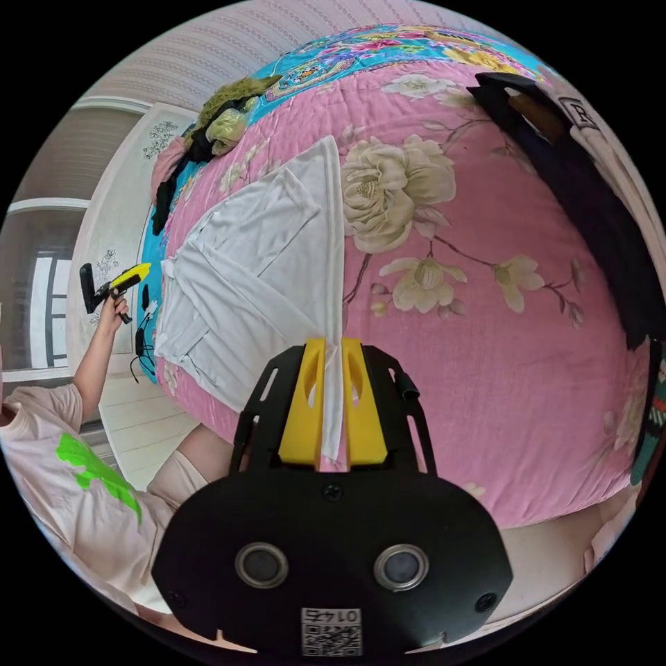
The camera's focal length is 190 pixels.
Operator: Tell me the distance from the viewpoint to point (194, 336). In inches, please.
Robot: Maybe 14.4 inches.
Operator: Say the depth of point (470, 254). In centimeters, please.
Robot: Point (470, 254) sits about 15.3 centimeters away.
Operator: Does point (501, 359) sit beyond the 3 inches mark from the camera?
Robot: yes
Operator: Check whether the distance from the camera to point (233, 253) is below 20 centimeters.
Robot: no
